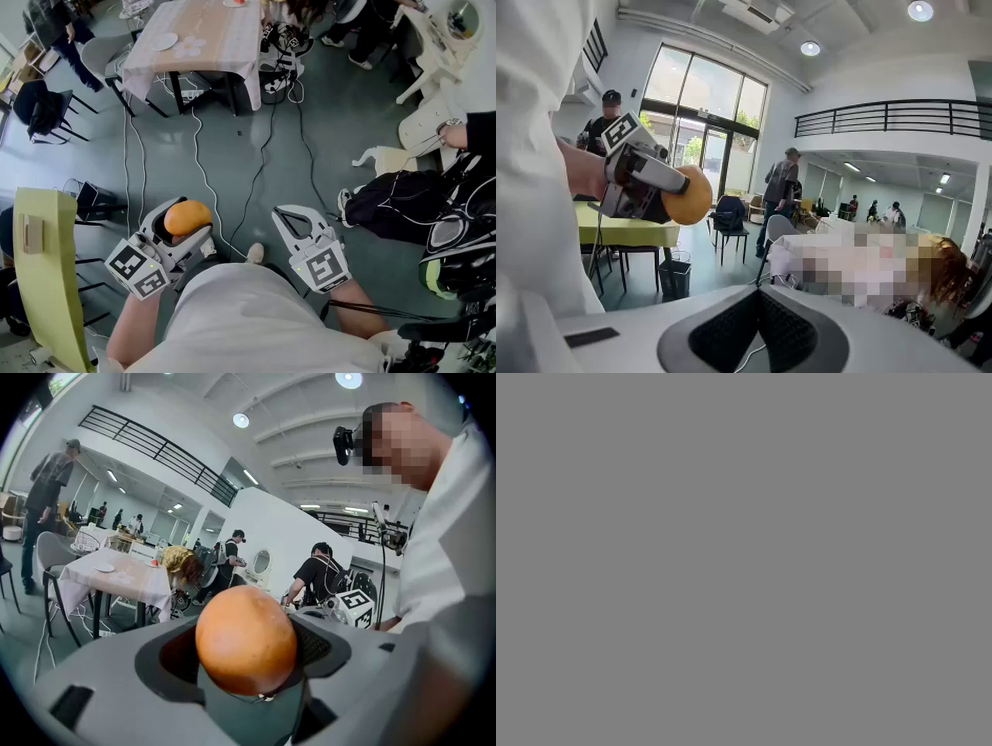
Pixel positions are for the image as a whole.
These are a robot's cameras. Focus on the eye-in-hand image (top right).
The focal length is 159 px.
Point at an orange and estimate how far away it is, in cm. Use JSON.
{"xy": [687, 197], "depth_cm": 18.2}
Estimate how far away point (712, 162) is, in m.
4.582
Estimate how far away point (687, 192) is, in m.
0.182
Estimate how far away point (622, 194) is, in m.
0.181
